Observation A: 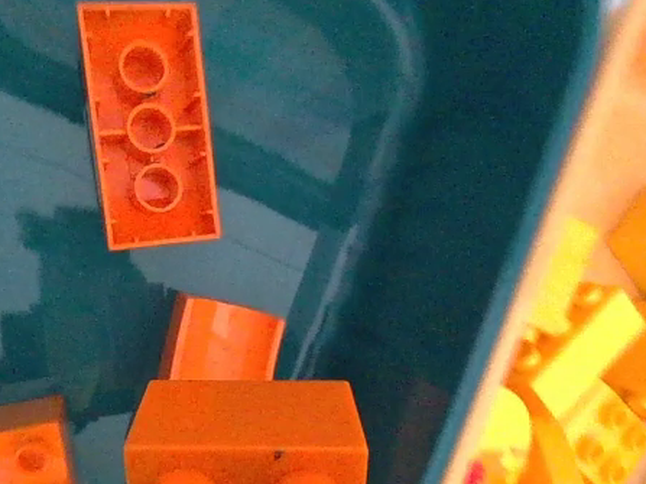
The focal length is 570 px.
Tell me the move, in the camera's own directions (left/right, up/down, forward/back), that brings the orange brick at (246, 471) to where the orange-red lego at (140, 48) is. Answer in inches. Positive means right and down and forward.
-1.1, -3.6, 2.9

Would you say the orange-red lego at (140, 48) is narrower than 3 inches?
yes

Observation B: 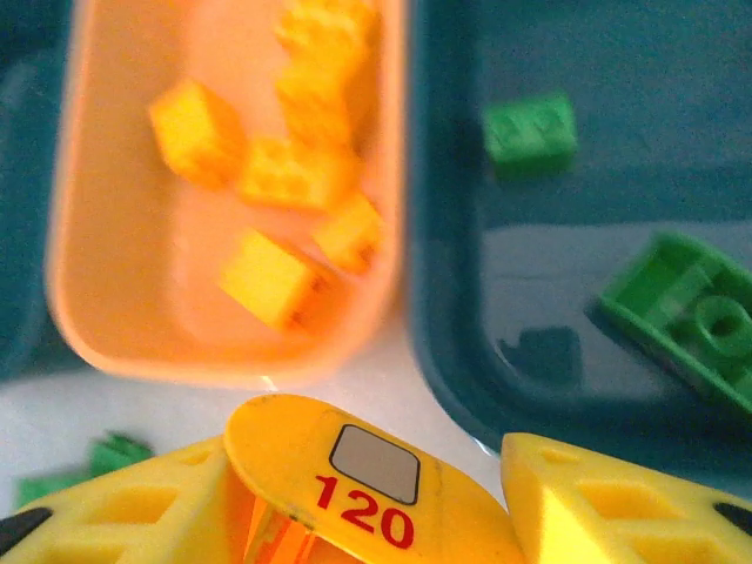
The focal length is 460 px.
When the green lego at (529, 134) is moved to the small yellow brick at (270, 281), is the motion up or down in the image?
down

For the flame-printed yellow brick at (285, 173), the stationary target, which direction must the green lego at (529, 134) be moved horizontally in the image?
left

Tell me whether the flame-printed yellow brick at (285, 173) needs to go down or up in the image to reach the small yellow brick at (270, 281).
down

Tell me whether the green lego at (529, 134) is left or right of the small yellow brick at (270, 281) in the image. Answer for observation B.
right

